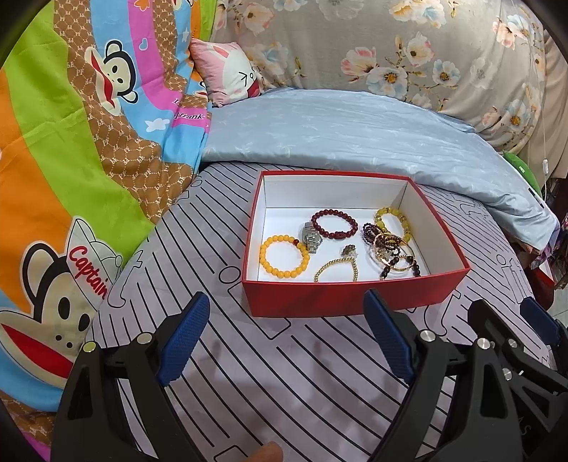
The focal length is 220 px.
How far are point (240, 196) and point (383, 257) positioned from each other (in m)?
0.244

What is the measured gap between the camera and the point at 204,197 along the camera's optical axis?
36.5 cm

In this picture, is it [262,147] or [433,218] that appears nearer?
[433,218]

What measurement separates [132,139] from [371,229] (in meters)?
0.476

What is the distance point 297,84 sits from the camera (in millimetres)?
972

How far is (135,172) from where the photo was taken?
1.129 feet

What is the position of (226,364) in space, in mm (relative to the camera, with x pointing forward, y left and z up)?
(174, 54, -125)

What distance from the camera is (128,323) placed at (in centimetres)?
19.1

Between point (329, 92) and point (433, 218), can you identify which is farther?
point (329, 92)

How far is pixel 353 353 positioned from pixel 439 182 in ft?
1.315

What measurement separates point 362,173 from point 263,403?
308 mm

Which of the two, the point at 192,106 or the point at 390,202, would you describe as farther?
the point at 192,106

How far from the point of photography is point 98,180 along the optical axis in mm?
238

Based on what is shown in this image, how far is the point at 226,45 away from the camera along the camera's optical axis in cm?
72.0

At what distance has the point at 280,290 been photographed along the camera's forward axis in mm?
171

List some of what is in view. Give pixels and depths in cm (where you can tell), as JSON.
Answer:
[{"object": "folded blue quilt", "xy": [355, 134], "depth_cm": 51.3}, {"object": "yellow bracelet", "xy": [391, 221]}, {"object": "silver watch", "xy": [312, 237], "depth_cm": 27.5}, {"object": "red box", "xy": [355, 295], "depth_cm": 17.8}, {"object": "orange bead bracelet", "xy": [284, 256]}, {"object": "pink pillow", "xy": [227, 70], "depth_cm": 72.1}]

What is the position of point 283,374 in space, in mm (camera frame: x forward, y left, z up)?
(169, 1, -131)

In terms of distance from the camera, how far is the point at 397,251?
0.270 meters
